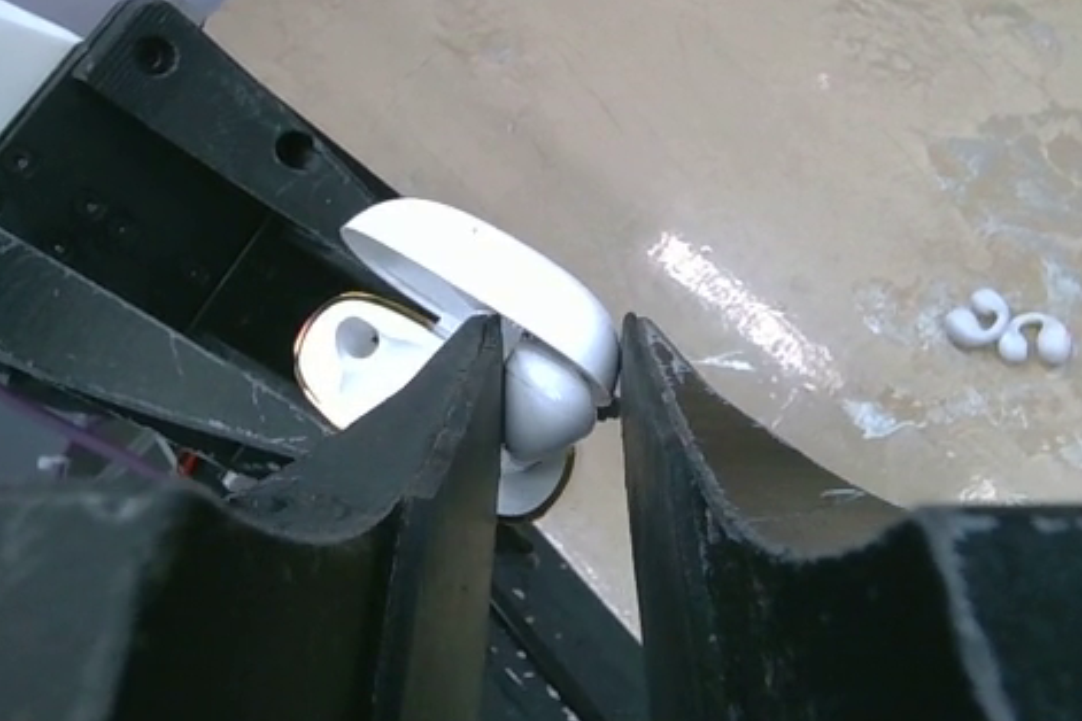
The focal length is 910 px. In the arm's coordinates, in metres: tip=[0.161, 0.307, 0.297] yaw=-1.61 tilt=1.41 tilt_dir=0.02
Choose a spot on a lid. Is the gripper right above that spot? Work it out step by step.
Lid: pixel (437, 253)
Where the gripper would land: (798, 585)
Error right in the image ≈ -0.016 m
Error up in the image ≈ 0.010 m
Image right, in the arm's axes = (cos(yaw), sin(yaw)) = (cos(-1.61), sin(-1.61)) = (-0.039, -0.999)
Image up, in the arm's axes = (-sin(yaw), cos(yaw)) = (0.999, -0.039)
Move = error right · image right + error up · image up = -0.016 · (-0.039, -0.999) + 0.010 · (0.999, -0.039) = (0.011, 0.016) m
Target = tip + move = (0.161, 0.307) + (0.011, 0.016) = (0.172, 0.323) m
Length of the move = √(0.011² + 0.016²) = 0.019 m
Lined up (within 0.02 m)? 0.019 < 0.02, so yes
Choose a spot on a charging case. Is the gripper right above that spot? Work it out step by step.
Charging case: pixel (359, 350)
Where the gripper would land: (798, 585)
Error right in the image ≈ -0.039 m
Error up in the image ≈ 0.003 m
Image right, in the arm's axes = (cos(yaw), sin(yaw)) = (cos(-1.61), sin(-1.61)) = (-0.039, -0.999)
Image up, in the arm's axes = (-sin(yaw), cos(yaw)) = (0.999, -0.039)
Move = error right · image right + error up · image up = -0.039 · (-0.039, -0.999) + 0.003 · (0.999, -0.039) = (0.005, 0.039) m
Target = tip + move = (0.161, 0.307) + (0.005, 0.039) = (0.166, 0.346) m
Length of the move = √(0.005² + 0.039²) = 0.039 m
Lined up (within 0.02 m)? 0.039 ≥ 0.02, so no
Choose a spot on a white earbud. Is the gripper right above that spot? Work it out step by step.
White earbud: pixel (977, 327)
Where the gripper would land: (798, 585)
Error right in the image ≈ 0.090 m
Error up in the image ≈ 0.098 m
Image right, in the arm's axes = (cos(yaw), sin(yaw)) = (cos(-1.61), sin(-1.61)) = (-0.039, -0.999)
Image up, in the arm's axes = (-sin(yaw), cos(yaw)) = (0.999, -0.039)
Move = error right · image right + error up · image up = 0.090 · (-0.039, -0.999) + 0.098 · (0.999, -0.039) = (0.094, -0.094) m
Target = tip + move = (0.161, 0.307) + (0.094, -0.094) = (0.255, 0.213) m
Length of the move = √(0.094² + (-0.094)²) = 0.133 m
Lined up (within 0.02 m)? 0.133 ≥ 0.02, so no
